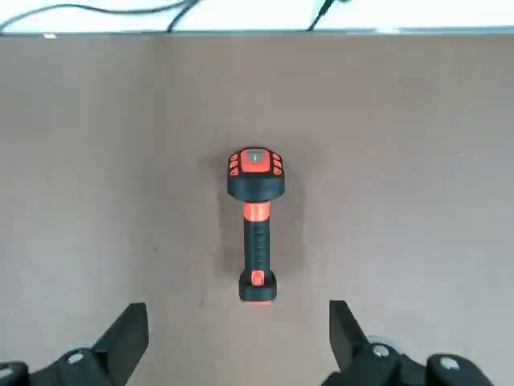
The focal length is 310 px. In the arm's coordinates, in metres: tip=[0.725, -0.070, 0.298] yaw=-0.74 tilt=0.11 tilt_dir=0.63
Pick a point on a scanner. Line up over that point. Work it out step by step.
Scanner: pixel (255, 221)
Going straight down, the gripper lands at: (247, 237)
Gap right in the image ≈ 0.010 m
Gap up in the image ≈ 0.020 m
Image right, in the arm's axes = (cos(yaw), sin(yaw)) = (cos(-0.74), sin(-0.74)) = (0.738, -0.674)
Image up, in the arm's axes = (-sin(yaw), cos(yaw)) = (0.674, 0.738)
Move = gap right · image right + gap up · image up = 0.010 · (0.738, -0.674) + 0.020 · (0.674, 0.738) = (0.021, 0.008) m
New position = tip + move = (0.725, -0.070) + (0.021, 0.008) = (0.746, -0.062) m
Distance to move = √(0.021² + 0.008²) = 0.022 m
Lined up before moving (within 0.02 m)? 0.022 ≥ 0.02, so no
